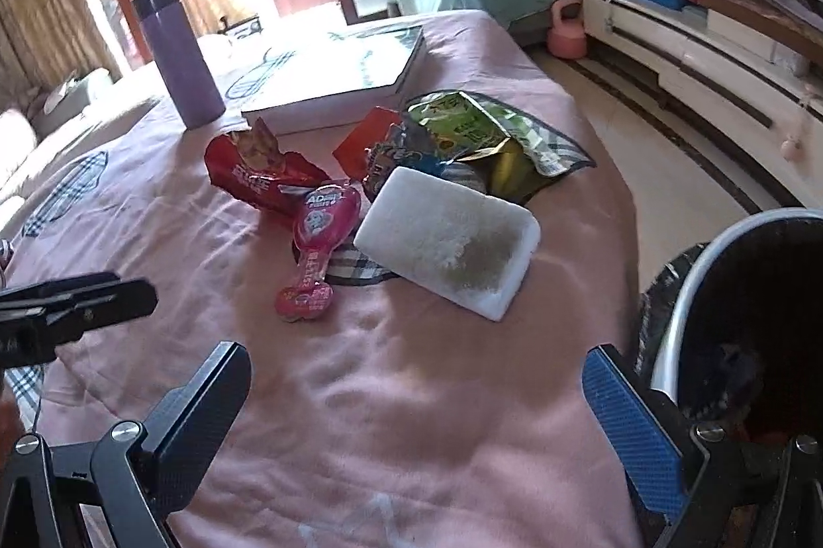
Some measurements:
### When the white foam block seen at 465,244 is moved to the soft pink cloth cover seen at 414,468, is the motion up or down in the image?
Down.

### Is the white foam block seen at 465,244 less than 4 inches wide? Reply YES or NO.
YES.

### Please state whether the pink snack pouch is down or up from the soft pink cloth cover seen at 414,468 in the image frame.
Up.

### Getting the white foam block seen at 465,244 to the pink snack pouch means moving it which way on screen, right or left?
Left.

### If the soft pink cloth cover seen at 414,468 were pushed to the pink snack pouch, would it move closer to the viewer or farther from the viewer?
Farther.

